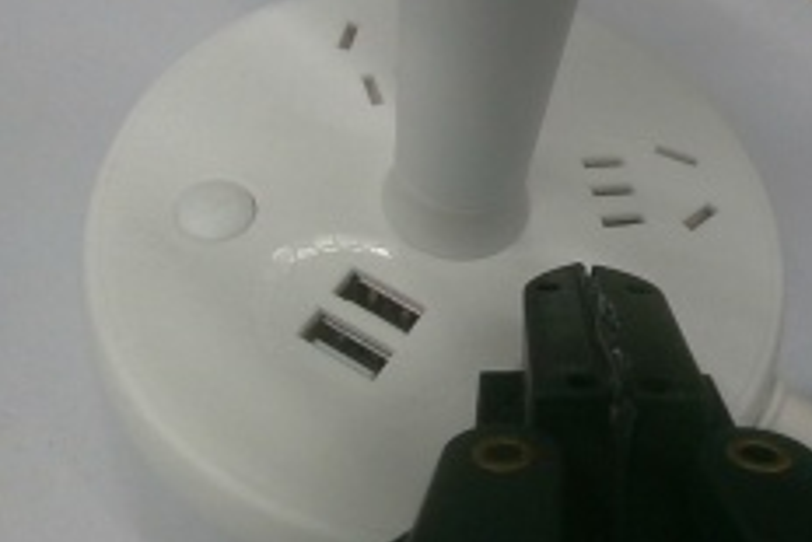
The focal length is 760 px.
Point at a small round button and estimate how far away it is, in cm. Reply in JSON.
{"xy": [211, 211], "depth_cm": 11.9}
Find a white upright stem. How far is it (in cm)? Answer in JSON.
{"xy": [481, 71], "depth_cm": 9.2}
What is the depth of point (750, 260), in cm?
13.0
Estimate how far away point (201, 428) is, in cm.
10.2
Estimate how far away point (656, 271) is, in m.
0.126
